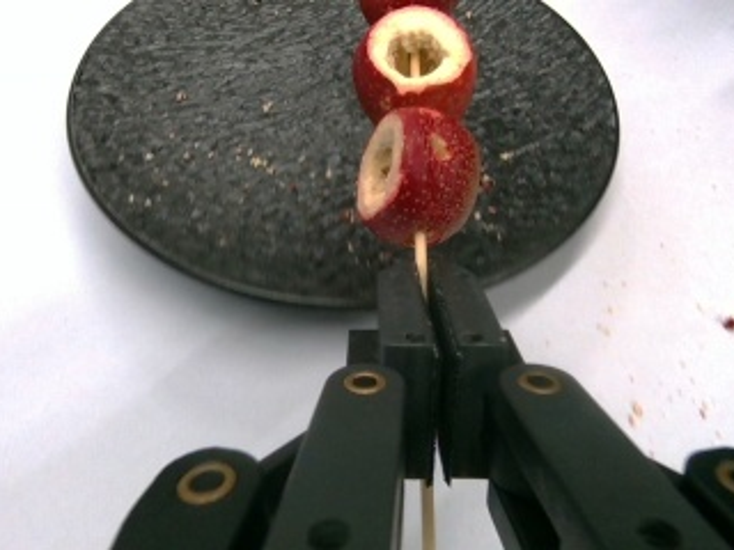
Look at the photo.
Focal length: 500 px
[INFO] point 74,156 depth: 6.4in.
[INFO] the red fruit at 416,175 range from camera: 3.4in.
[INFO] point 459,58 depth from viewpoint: 3.8in.
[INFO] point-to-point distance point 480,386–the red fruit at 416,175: 1.4in.
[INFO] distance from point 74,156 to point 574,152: 6.9in.
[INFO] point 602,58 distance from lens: 9.7in.
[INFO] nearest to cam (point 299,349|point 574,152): Point 299,349.
